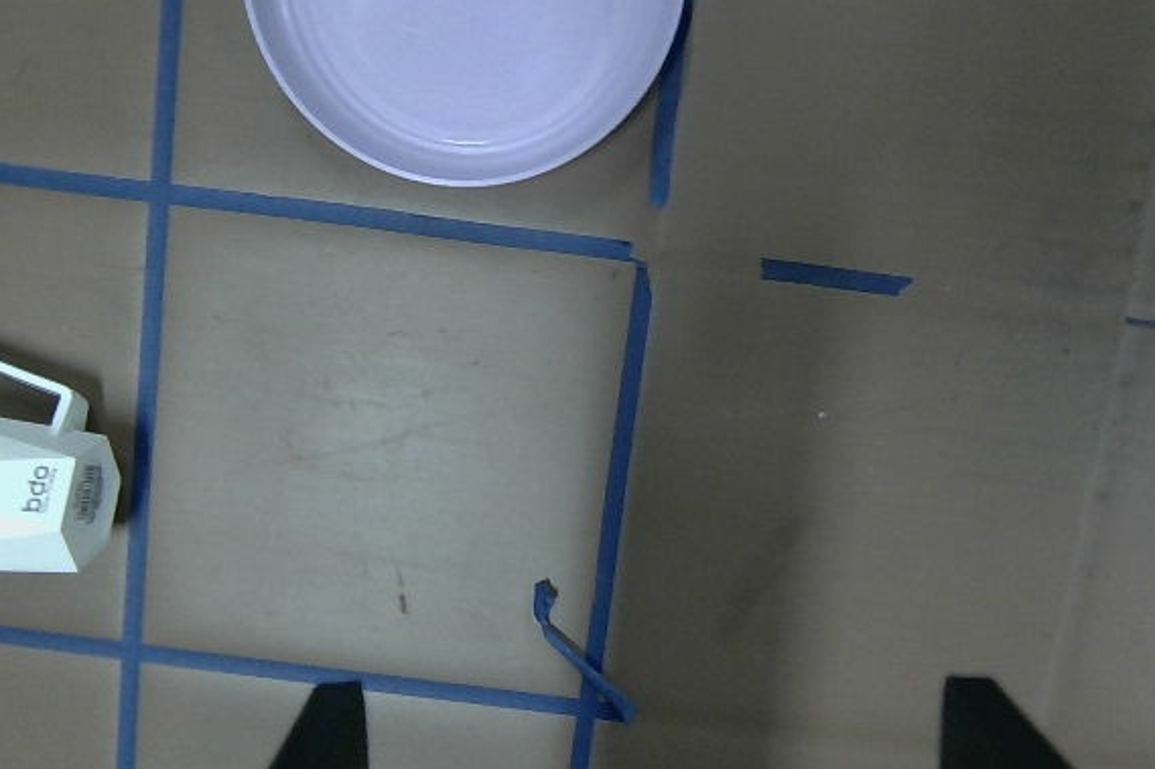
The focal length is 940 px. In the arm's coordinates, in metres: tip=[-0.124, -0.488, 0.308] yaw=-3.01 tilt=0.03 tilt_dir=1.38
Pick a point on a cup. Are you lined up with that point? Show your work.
Cup: pixel (13, 494)
Spot straight below the gripper: (617, 383)
Offset right in the image: about -0.269 m
Offset up in the image: about -0.038 m
Image right, in the arm's axes = (cos(yaw), sin(yaw)) = (cos(-3.01), sin(-3.01)) = (-0.991, -0.131)
Image up, in the arm's axes = (-sin(yaw), cos(yaw)) = (0.131, -0.991)
Move = offset right * image right + offset up * image up = -0.269 * (-0.991, -0.131) + (-0.038) * (0.131, -0.991) = (0.262, 0.073) m
New position = tip + move = (-0.124, -0.488) + (0.262, 0.073) = (0.138, -0.415) m
Length of the move = sqrt(0.262^2 + 0.073^2) = 0.272 m
Lined up (within 0.02 m)? 0.272 >= 0.02, so no
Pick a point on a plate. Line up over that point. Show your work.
Plate: pixel (463, 15)
Spot straight below the gripper: (617, 383)
Offset right in the image: about -0.071 m
Offset up in the image: about 0.177 m
Image right, in the arm's axes = (cos(yaw), sin(yaw)) = (cos(-3.01), sin(-3.01)) = (-0.991, -0.131)
Image up, in the arm's axes = (-sin(yaw), cos(yaw)) = (0.131, -0.991)
Move = offset right * image right + offset up * image up = -0.071 * (-0.991, -0.131) + 0.177 * (0.131, -0.991) = (0.094, -0.166) m
New position = tip + move = (-0.124, -0.488) + (0.094, -0.166) = (-0.030, -0.654) m
Length of the move = sqrt(0.094^2 + (-0.166)^2) = 0.191 m
Already lined up (within 0.02 m)? 0.191 >= 0.02, so no
